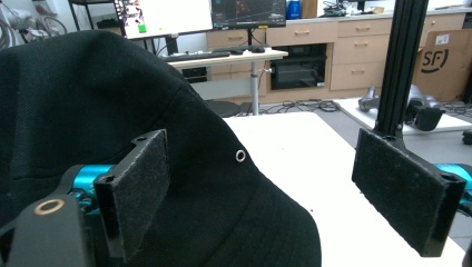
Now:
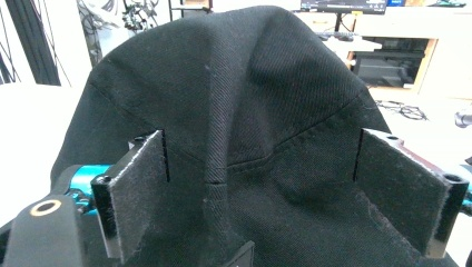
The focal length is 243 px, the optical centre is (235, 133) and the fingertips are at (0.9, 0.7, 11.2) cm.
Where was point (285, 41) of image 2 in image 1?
[112, 58]
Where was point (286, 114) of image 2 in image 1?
[130, 117]
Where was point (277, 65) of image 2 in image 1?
[108, 78]
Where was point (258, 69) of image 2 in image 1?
[92, 84]
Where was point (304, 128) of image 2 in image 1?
[148, 126]
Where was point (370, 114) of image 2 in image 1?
[191, 105]
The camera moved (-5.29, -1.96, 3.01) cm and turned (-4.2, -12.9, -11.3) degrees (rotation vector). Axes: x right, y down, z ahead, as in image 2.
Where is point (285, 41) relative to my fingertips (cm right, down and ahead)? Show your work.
In image 1: (112, 58)
Lens distortion: small
Corrected for the turn = (112, 58) rotated by (4.2, 12.9, 11.3) degrees = (189, 28)
Disparity in x = 189 − 285 = -96 px
Pixels from centre = 189 − 235 = -46 px
Depth = (focal length × move right − pixels from centre × move ahead) / disparity = (243 × (-5.29) − (-46) × 3.01) / (-96) = (-1285.47 − (-138.46)) / (-96) = -1147.01 / (-96) = 11.9 cm
Right of the camera = (x − centre x) × depth / focal length = (285 − 235) × 11.9 / 243 = 2.4 cm
Down from the camera = (y − centre y) × depth / focal length = (41 − 133) × 11.9 / 243 = -4.5 cm
Offset = (right, down, depth) − fingertips = (2.4, -4.5, 11.9) − (0.9, 0.7, 11.2) = (1.5, -5.2, 0.7) cm
Would closing now pinch that exact spot? no
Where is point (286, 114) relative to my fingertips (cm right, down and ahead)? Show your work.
In image 1: (130, 117)
Lens distortion: small
Corrected for the turn = (130, 117) rotated by (4.2, 12.9, 11.3) degrees = (196, 87)
Disparity in x = 196 − 286 = -90 px
Pixels from centre = 196 − 235 = -39 px
Depth = (focal length × move right − pixels from centre × move ahead) / disparity = (243 × (-5.29) − (-39) × 3.01) / (-90) = (-1285.47 − (-117.39)) / (-90) = -1168.08 / (-90) = 13.0 cm
Right of the camera = (x − centre x) × depth / focal length = (286 − 235) × 13.0 / 243 = 2.7 cm
Down from the camera = (y − centre y) × depth / focal length = (114 − 133) × 13.0 / 243 = -1.0 cm
Offset = (right, down, depth) − fingertips = (2.7, -1.0, 13.0) − (0.9, 0.7, 11.2) = (1.8, -1.7, 1.8) cm
Would closing now pinch that exact spot? no
